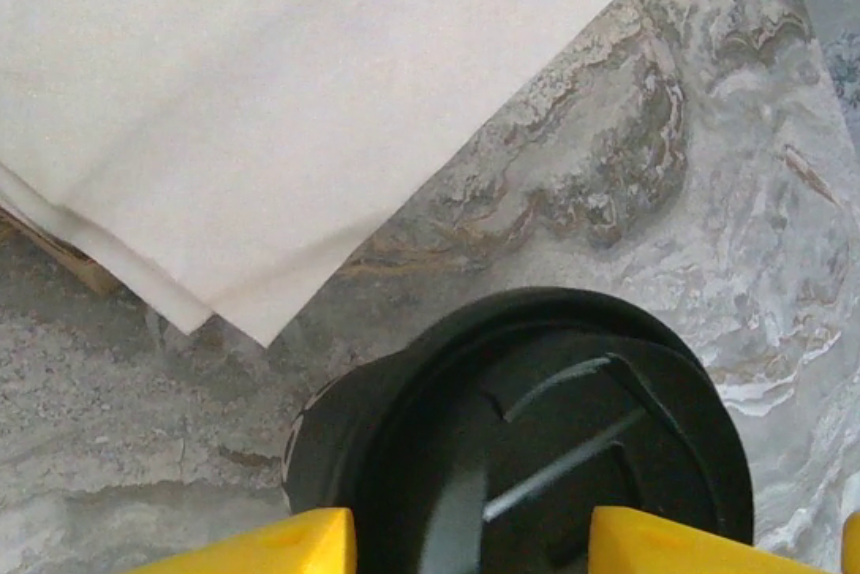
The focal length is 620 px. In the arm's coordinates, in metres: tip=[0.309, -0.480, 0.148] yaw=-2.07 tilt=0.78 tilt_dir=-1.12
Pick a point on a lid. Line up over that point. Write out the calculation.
Lid: pixel (566, 454)
Where the gripper would land: (469, 543)
Error right in the picture ≈ 0.018 m
Error up in the picture ≈ 0.012 m
Picture right, in the arm's axes = (cos(yaw), sin(yaw)) = (cos(-2.07), sin(-2.07)) = (-0.479, -0.878)
Picture up, in the arm's axes = (-sin(yaw), cos(yaw)) = (0.878, -0.479)
Move = error right · picture right + error up · picture up = 0.018 · (-0.479, -0.878) + 0.012 · (0.878, -0.479) = (0.002, -0.022) m
New position = tip + move = (0.309, -0.480) + (0.002, -0.022) = (0.311, -0.502) m
Distance to move = √(0.002² + (-0.022)²) = 0.022 m
Lined up already (within 0.02 m)? 0.022 ≥ 0.02, so no
